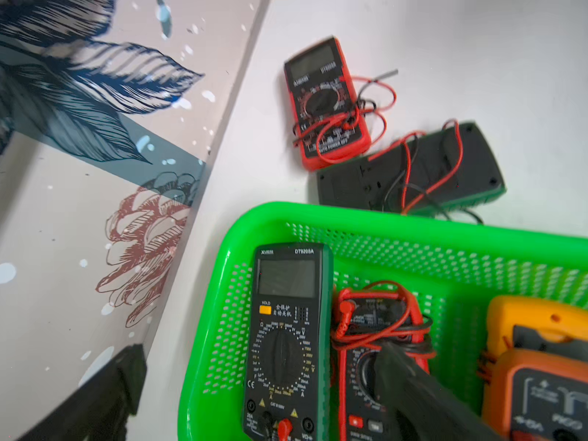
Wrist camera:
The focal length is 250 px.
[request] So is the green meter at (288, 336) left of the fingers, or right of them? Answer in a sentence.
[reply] The lateral correction needed for the green meter at (288, 336) is to the right.
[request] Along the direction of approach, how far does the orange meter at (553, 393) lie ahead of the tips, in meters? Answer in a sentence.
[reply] In the gripper's forward direction, the gap from the tips to the orange meter at (553, 393) measures 0.023 m.
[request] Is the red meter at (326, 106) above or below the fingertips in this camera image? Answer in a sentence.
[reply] In the camera image, the red meter at (326, 106) is above the fingertips.
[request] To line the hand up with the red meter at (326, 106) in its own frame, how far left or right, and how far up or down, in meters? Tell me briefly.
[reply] Shift 0.088 m to the right and 0.060 m up.
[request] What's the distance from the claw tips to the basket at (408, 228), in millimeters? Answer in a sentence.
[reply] The straight-line distance between the gripper tips and the basket at (408, 228) is 160 mm.
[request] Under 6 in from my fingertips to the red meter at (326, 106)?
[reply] no
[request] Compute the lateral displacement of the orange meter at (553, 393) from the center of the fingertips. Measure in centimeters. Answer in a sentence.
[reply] To line the gripper up with the orange meter at (553, 393), it needs to move 17.3 cm to the right.
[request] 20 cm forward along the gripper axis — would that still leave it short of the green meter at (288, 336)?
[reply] no
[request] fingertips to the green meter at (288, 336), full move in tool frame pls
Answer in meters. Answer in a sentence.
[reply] Move 0.027 m to the right, 0.112 m down and 0.098 m forward.
